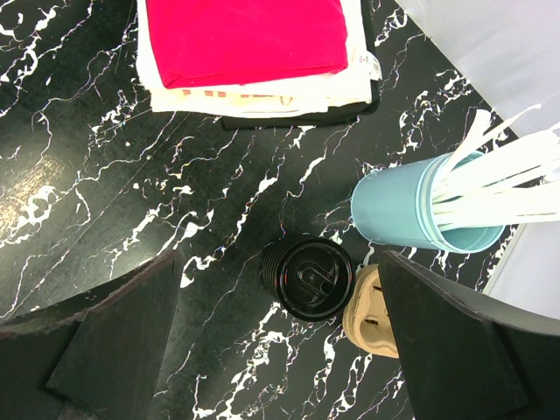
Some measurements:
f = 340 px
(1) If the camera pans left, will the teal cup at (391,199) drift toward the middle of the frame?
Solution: no
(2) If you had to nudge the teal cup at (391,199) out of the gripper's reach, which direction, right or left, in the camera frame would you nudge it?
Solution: right
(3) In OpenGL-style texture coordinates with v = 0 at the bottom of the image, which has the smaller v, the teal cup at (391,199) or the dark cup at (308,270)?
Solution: the dark cup
